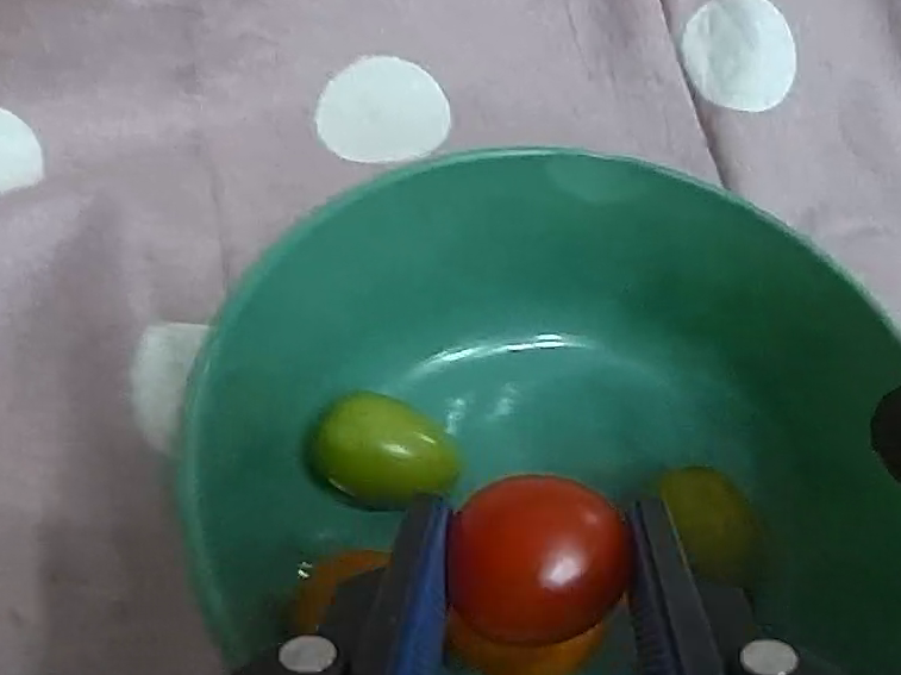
To place the green fruit seen at (376, 451) at the red tomato seen at (535, 548), which direction across the image would it travel, left or right?
[A] right
[B] left
Answer: [A] right
In this photo, which way must the green bowl seen at (607, 323) travel vertically to reach the green fruit seen at (376, 451): up or down?
[A] down
[B] up
Answer: [A] down
Judging by the photo, is the green fruit seen at (376, 451) more to the left or more to the right than the green bowl seen at (607, 323)?
[A] right
[B] left
Answer: [B] left
The red tomato seen at (535, 548) is fixed. To meet it, should the green fruit seen at (376, 451) go farther from the camera or closer to the camera? Select one of those two.
[A] closer
[B] farther
Answer: [A] closer
To be at the red tomato seen at (535, 548), must the green bowl seen at (607, 323) go farther from the camera or closer to it?
[A] farther
[B] closer
Answer: [B] closer
If the robot picked up the green bowl seen at (607, 323), which way would it have to carry it in the image to reach the red tomato seen at (535, 548), down or up?
[A] up
[B] down
Answer: [B] down
Is the green fruit seen at (376, 451) thinner than 10 centimeters across?
[A] No
[B] Yes
Answer: [B] Yes
